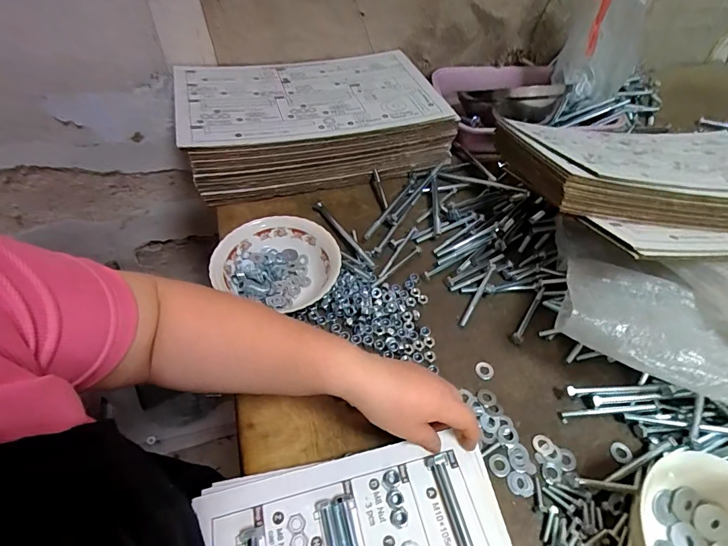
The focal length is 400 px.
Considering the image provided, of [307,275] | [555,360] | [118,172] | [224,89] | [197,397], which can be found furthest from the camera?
[197,397]

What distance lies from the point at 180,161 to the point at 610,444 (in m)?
0.797

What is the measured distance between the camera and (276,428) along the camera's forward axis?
39.2 centimetres

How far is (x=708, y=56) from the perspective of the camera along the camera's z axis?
1.009m

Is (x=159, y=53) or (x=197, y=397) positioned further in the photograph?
(x=197, y=397)

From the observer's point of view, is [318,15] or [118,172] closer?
[318,15]

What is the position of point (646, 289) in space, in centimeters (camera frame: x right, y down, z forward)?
(28.6, 1.7, 40.5)

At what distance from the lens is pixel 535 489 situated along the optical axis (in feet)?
1.200

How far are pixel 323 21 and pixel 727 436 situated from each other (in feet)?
2.459

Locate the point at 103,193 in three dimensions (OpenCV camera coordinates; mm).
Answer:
(-512, -157, 787)

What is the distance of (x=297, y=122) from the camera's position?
58.3 centimetres

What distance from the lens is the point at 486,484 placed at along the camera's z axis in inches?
13.95

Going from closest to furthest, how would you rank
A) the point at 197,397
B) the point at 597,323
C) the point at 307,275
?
the point at 597,323 < the point at 307,275 < the point at 197,397

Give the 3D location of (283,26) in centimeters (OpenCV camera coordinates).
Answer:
(-12.9, -39.6, 64.3)

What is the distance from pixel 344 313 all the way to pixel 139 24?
0.535m

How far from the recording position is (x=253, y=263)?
499 mm

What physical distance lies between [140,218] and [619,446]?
2.958 feet

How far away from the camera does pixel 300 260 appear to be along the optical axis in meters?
0.519

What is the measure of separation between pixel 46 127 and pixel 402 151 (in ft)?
1.962

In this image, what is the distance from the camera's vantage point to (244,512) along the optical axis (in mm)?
327

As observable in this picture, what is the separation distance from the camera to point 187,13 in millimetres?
612

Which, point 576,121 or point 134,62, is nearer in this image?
point 134,62

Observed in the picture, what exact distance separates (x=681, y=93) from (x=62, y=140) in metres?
1.247
